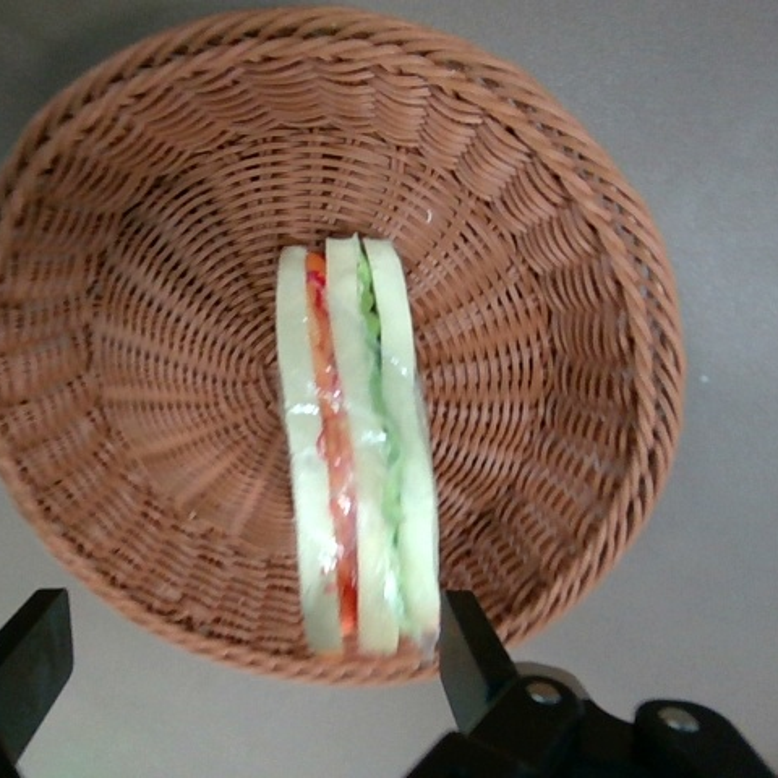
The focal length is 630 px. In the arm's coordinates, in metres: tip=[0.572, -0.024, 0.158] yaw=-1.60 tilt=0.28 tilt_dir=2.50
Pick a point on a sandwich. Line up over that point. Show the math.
Sandwich: pixel (355, 454)
Spot straight below the gripper: (299, 483)
Offset right in the image ≈ 0.019 m
Offset up in the image ≈ 0.010 m
Image right, in the arm's axes = (cos(yaw), sin(yaw)) = (cos(-1.60), sin(-1.60)) = (-0.029, -1.000)
Image up, in the arm's axes = (-sin(yaw), cos(yaw)) = (1.000, -0.029)
Move = offset right × image right + offset up × image up = 0.019 × (-0.029, -1.000) + 0.010 × (1.000, -0.029) = (0.009, -0.019) m
Target = tip + move = (0.572, -0.024) + (0.009, -0.019) = (0.581, -0.043) m
Length of the move = √(0.009² + (-0.019)²) = 0.021 m
Lined up before moving (within 0.02 m)? 0.021 ≥ 0.02, so no
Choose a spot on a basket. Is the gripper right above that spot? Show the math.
Basket: pixel (125, 357)
Spot straight below the gripper: (299, 483)
Offset right in the image ≈ -0.100 m
Offset up in the image ≈ 0.012 m
Image right, in the arm's axes = (cos(yaw), sin(yaw)) = (cos(-1.60), sin(-1.60)) = (-0.029, -1.000)
Image up, in the arm's axes = (-sin(yaw), cos(yaw)) = (1.000, -0.029)
Move = offset right × image right + offset up × image up = -0.100 × (-0.029, -1.000) + 0.012 × (1.000, -0.029) = (0.015, 0.100) m
Target = tip + move = (0.572, -0.024) + (0.015, 0.100) = (0.587, 0.076) m
Length of the move = √(0.015² + 0.100²) = 0.101 m
Lined up (within 0.02 m)? 0.101 ≥ 0.02, so no
